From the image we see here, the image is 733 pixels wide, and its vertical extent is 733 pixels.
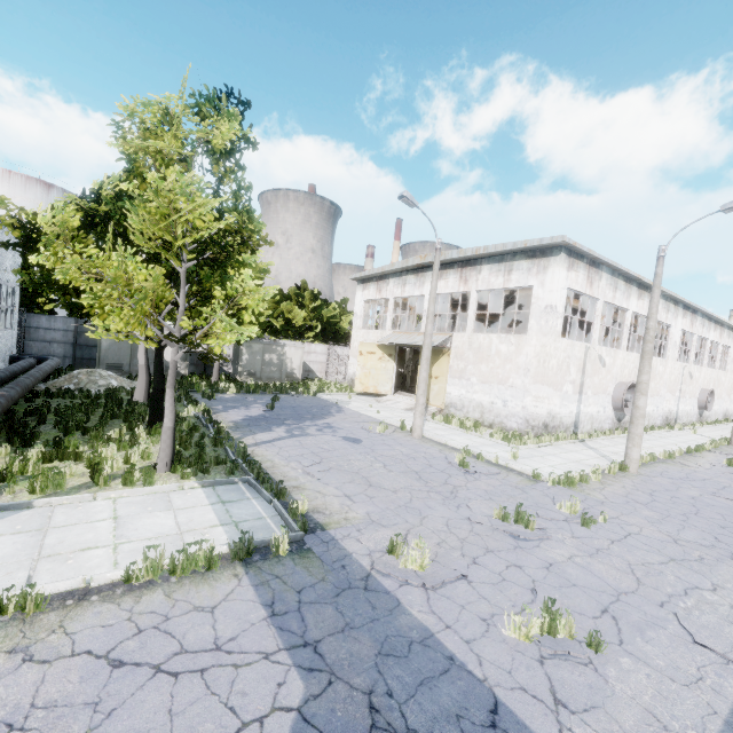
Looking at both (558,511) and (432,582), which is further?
(558,511)

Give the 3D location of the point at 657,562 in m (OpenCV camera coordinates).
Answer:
(6.07, 4.09, 7.63)

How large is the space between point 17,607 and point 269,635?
3209 millimetres

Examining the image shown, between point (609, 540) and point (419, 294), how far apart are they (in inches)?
797

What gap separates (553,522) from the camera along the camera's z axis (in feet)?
29.7

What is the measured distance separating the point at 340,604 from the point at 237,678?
5.59ft

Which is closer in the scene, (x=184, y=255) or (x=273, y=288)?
(x=273, y=288)

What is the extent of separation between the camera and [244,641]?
456 cm

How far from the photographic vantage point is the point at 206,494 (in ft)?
28.1

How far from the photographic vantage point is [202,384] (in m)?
24.5

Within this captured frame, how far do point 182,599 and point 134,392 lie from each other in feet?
51.5

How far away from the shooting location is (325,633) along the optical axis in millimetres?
4820

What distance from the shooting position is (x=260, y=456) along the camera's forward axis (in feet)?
38.4

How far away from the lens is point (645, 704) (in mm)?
4281

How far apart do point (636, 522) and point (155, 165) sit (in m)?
15.0

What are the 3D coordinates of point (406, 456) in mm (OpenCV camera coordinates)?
(1454, 3308, 13484)

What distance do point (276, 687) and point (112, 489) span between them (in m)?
6.45

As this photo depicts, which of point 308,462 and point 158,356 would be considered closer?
point 308,462

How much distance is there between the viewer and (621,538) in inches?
338

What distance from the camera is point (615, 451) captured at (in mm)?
18016

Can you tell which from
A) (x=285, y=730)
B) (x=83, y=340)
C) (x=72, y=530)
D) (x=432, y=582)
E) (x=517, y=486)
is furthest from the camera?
(x=83, y=340)

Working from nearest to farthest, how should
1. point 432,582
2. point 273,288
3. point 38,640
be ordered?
point 38,640
point 432,582
point 273,288

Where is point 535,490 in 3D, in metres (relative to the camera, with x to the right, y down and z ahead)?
(5.19, 3.82, 11.27)
